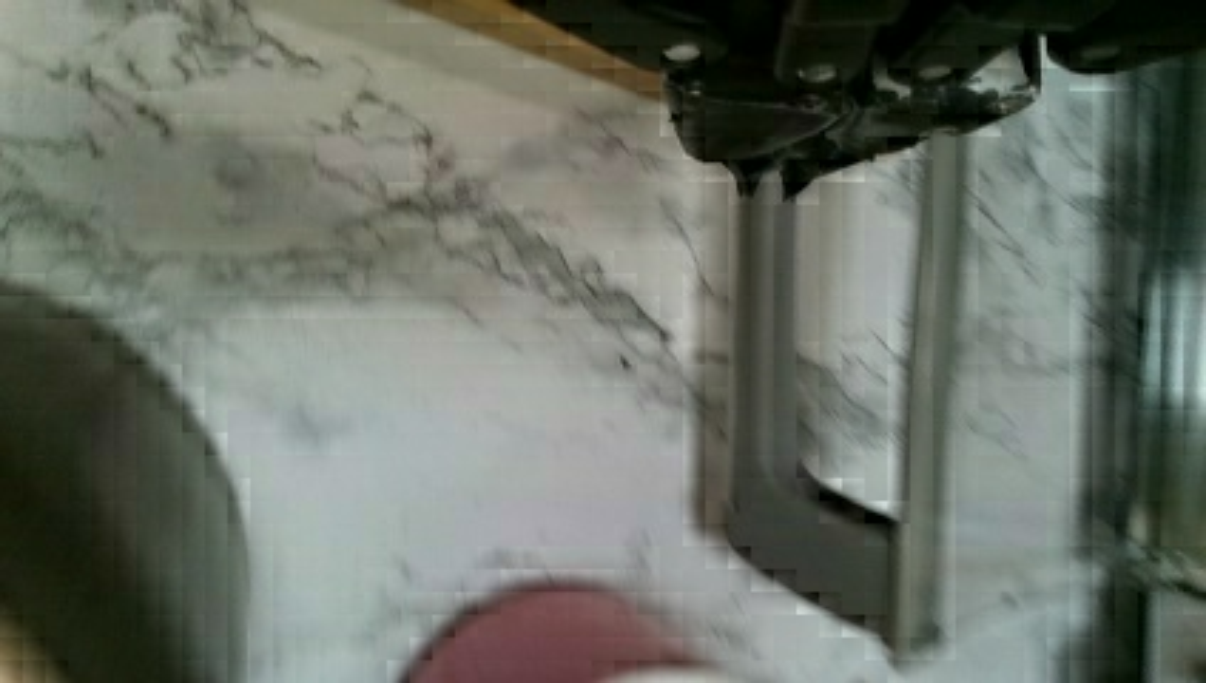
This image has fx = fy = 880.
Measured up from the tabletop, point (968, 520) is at 0 cm.
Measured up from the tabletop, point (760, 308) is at 4 cm.
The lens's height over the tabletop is 26 cm.
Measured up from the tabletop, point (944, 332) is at 8 cm.
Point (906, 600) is 8 cm above the tabletop.
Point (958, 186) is 8 cm above the tabletop.
